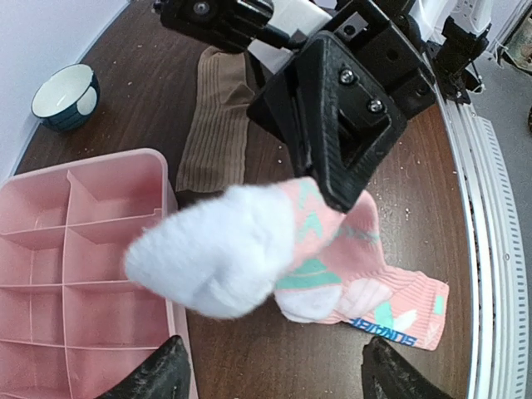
### Which object is farther from the gripper's fingertips in 3D space, the pink tray at (80, 326) or the pink sock at (318, 297)?
The pink tray.

### which way from the tan-brown sock at (213, 162) is the gripper in the image, left or right?
Right.

### Moving the gripper 5 inches ahead, are its fingertips carried past the tan-brown sock at (213, 162)? Return a boolean.
False

### Which direction on screen, down or up, brings the tan-brown sock at (213, 162) to the pink sock at (318, 297)?
Down.

